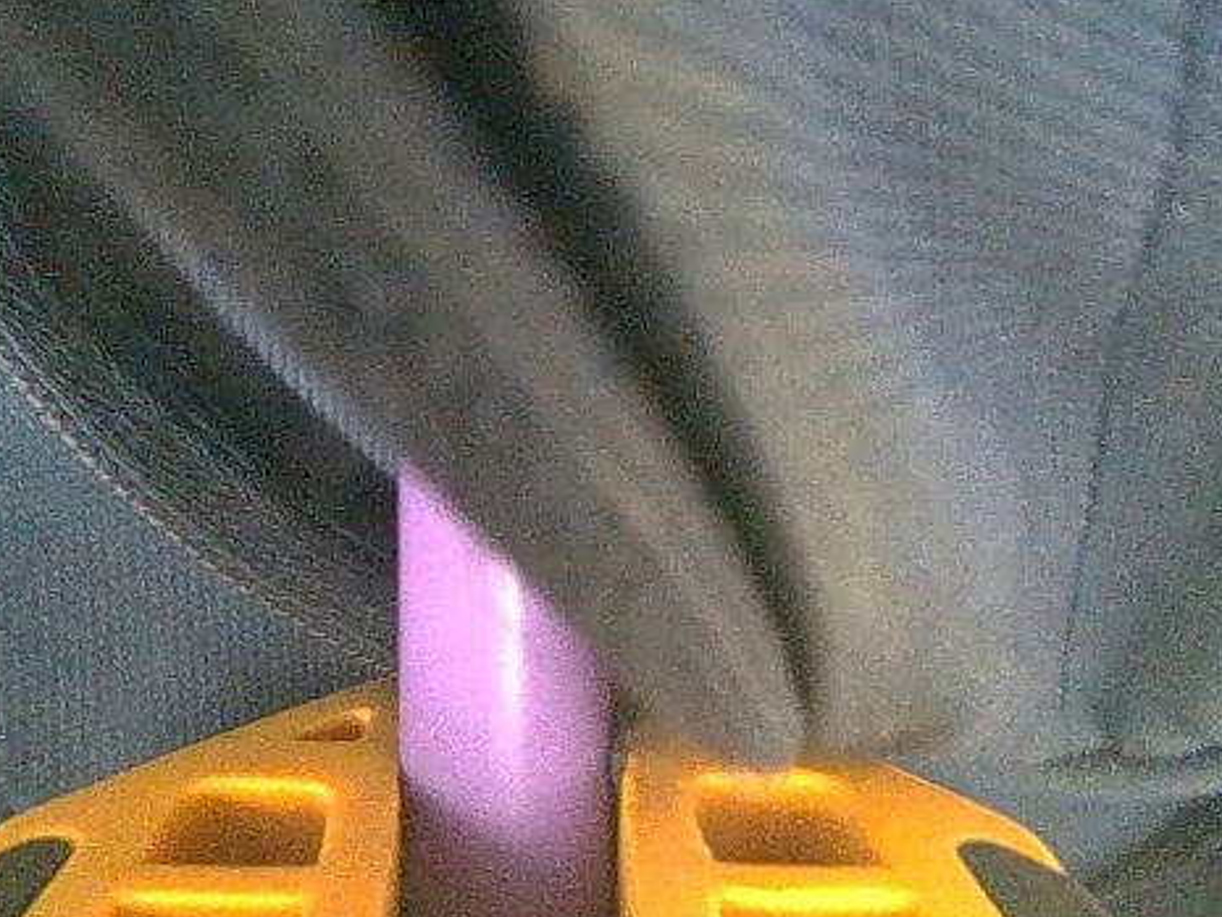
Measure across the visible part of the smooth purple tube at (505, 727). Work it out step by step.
Actual span ~ 1.4 cm
Opposite edges: (400, 727), (608, 727)
Span in pixels = 608 - 400 = 208 px
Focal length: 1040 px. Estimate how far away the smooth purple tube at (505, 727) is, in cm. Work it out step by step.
Distance from the camera = focal length * actual span / span in pixels = 1040 * 1.4 / 208 = 7.0 cm
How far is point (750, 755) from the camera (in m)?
0.073
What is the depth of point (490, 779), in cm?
6.6
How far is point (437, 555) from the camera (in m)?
0.068
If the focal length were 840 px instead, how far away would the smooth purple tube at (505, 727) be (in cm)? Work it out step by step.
Distance from the camera = focal length * actual span / span in pixels = 840 * 1.4 / 208 = 5.7 cm
